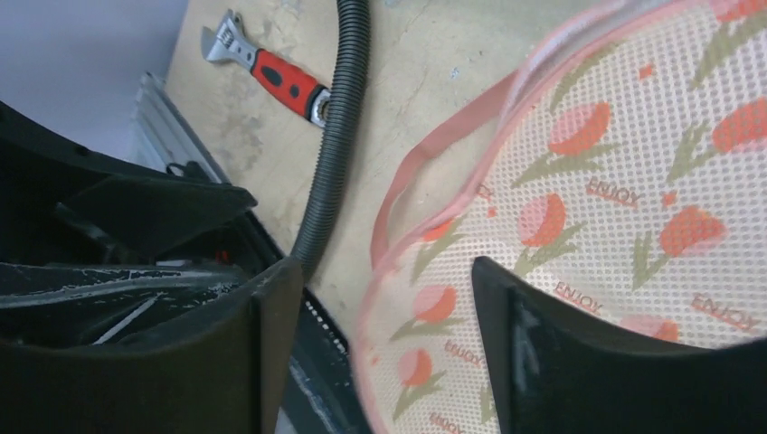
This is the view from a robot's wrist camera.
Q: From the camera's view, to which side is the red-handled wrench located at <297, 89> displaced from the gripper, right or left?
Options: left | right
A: left
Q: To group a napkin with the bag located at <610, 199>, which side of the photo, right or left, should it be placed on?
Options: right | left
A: right
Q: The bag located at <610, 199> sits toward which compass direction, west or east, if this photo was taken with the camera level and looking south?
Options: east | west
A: west
